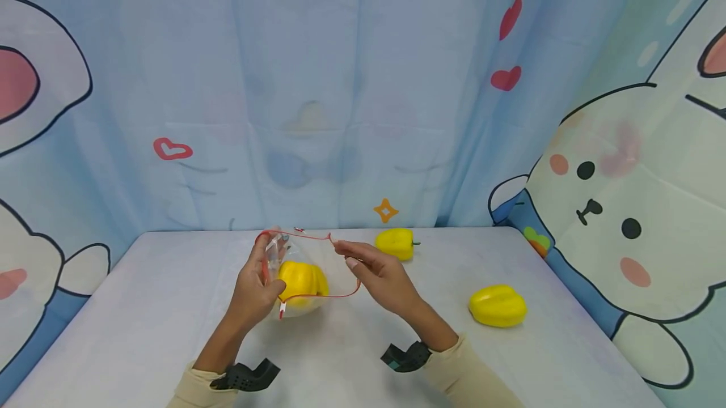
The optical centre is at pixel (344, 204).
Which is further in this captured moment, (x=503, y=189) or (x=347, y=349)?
(x=503, y=189)

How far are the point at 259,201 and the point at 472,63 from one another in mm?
532

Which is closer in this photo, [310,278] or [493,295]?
[310,278]

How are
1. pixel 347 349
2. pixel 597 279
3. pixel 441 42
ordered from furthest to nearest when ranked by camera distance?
1. pixel 597 279
2. pixel 347 349
3. pixel 441 42

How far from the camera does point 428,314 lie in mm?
365

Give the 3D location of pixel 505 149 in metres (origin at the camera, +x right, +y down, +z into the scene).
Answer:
(0.362, -0.138, 0.625)

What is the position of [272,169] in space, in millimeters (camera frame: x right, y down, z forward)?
(-154, -84, 601)

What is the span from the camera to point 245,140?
21.77 inches

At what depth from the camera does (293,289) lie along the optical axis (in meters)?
0.42

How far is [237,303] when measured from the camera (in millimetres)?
366

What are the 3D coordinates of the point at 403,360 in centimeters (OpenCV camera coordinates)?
(7.7, 22.7, 36.3)

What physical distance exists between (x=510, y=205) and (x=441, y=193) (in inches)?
8.54

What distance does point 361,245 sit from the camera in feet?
1.34

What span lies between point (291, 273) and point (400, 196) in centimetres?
36.9

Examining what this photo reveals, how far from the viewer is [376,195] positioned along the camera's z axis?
688 millimetres

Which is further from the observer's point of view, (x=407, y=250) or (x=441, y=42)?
(x=407, y=250)

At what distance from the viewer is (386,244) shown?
0.63 metres

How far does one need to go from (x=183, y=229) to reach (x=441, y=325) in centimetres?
66.6

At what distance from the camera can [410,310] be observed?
0.36 meters

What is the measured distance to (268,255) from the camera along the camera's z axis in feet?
1.41

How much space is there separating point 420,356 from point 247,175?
0.50m

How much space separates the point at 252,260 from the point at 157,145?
353 millimetres

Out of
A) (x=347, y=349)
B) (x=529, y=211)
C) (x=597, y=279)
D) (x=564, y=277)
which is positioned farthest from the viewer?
(x=529, y=211)
